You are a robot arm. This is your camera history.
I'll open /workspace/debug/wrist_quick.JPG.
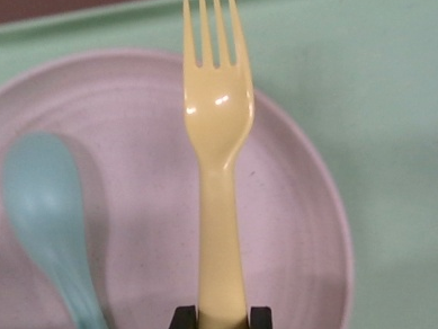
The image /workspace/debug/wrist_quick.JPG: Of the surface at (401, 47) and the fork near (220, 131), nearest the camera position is the fork near (220, 131).
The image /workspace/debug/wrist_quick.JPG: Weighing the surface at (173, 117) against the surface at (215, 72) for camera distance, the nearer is the surface at (215, 72).
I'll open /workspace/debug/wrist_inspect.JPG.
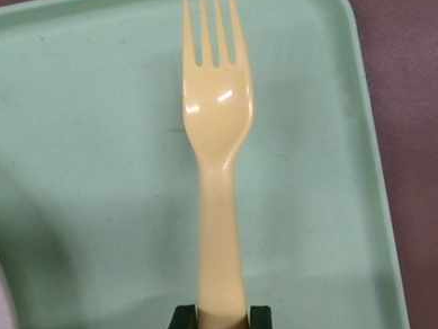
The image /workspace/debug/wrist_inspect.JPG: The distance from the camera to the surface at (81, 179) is 0.197 meters.
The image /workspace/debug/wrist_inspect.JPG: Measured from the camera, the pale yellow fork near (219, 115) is 0.157 meters away.
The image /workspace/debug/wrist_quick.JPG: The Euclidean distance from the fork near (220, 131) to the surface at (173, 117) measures 0.067 meters.
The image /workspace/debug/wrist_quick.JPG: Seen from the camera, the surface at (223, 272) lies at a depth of 0.145 meters.
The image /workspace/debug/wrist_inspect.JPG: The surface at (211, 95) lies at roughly 0.158 meters from the camera.
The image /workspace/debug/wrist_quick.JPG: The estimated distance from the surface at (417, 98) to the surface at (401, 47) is 0.027 meters.
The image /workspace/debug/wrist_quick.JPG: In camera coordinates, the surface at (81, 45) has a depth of 0.223 meters.
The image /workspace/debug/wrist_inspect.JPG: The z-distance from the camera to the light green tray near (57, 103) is 0.197 meters.
